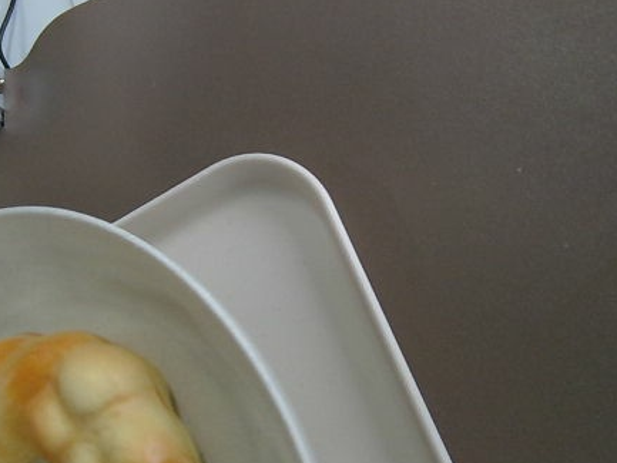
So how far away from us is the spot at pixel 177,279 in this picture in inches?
6.9
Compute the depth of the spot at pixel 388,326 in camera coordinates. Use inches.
8.0
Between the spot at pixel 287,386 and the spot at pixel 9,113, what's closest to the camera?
spot at pixel 287,386
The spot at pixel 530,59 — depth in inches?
8.5
